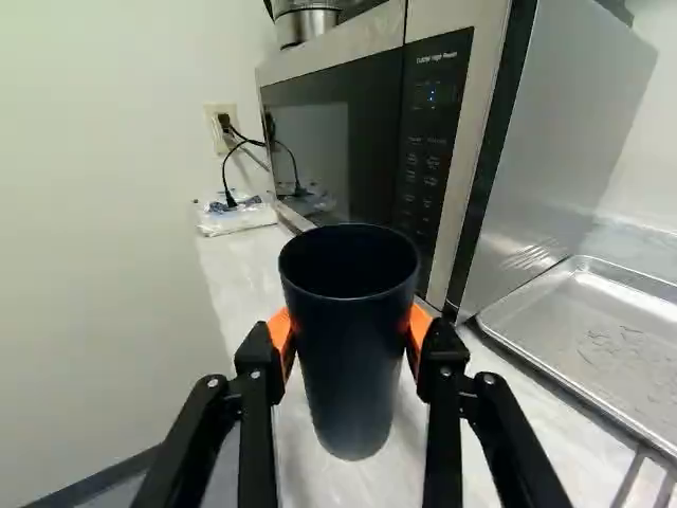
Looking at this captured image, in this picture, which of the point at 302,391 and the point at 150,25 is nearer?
the point at 302,391

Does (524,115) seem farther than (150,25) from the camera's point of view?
No

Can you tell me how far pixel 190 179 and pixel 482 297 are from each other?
0.70m

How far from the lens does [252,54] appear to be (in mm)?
593

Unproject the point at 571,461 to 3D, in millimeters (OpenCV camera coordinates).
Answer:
(179, 157, 196)

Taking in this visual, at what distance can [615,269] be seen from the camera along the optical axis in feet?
1.35

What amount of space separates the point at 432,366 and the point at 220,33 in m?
0.78

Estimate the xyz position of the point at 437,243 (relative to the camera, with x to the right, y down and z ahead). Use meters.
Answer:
(0.082, -0.020, 0.235)

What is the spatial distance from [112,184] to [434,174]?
710mm

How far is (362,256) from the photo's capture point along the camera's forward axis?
17.7cm

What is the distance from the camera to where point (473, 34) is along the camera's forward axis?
0.16 metres

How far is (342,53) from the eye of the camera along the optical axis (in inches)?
10.54

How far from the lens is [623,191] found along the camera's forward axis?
16.37 inches

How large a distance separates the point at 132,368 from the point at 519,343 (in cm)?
102.1

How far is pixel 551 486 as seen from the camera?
0.08 m

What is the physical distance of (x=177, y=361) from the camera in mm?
841

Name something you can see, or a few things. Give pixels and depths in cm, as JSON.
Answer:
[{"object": "plastic packet", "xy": [234, 218], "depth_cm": 58.9}, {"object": "wall outlet", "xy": [213, 111], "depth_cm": 59.9}]

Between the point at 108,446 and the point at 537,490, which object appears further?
the point at 108,446
